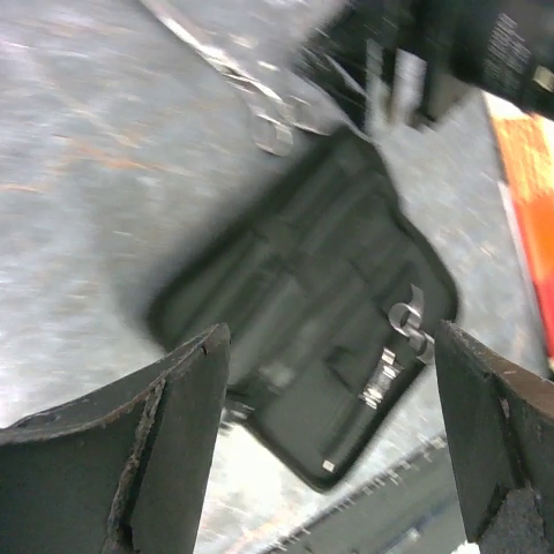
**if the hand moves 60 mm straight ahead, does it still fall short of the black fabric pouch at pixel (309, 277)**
Yes

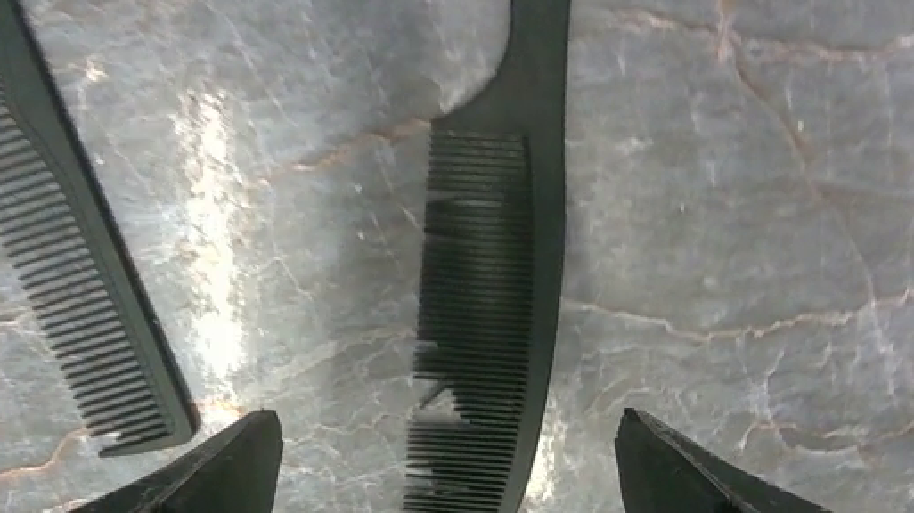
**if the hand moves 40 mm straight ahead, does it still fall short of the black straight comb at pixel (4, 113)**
Yes

